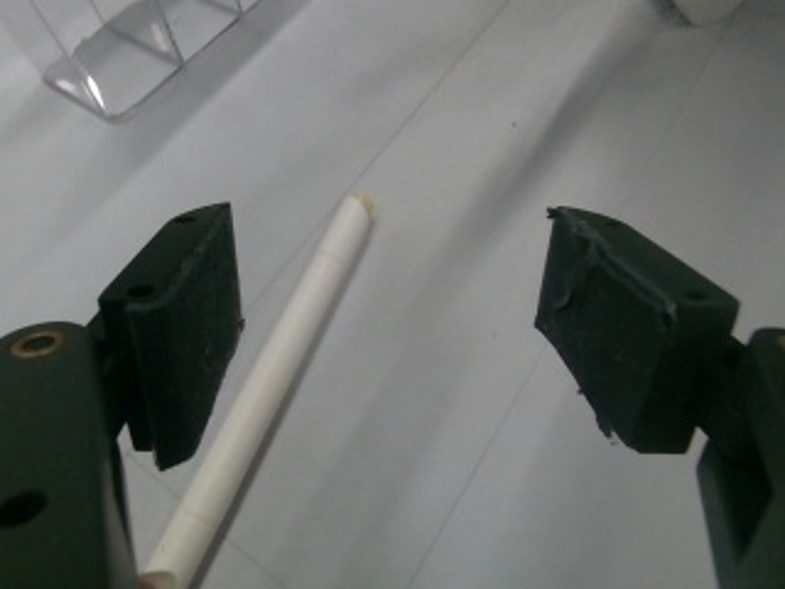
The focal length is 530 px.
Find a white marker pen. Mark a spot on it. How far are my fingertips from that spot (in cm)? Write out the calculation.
Where the fingertips would meet: pixel (379, 271), depth ≈ 10.8 cm
White marker pen: pixel (273, 369), depth ≈ 17.0 cm
Forward = object depth - fingertip depth = 17.0 - 10.8 = 6.2 cm
Right of the fingertips ≈ -3.1 cm
Down from the fingertips ≈ 2.8 cm
Total distance = √(forward² + right² + down²) = √(6.2² + (-3.1)² + 2.8²) = 7.5 cm
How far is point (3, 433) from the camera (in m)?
0.061
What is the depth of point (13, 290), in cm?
19.9
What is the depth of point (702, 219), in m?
0.192
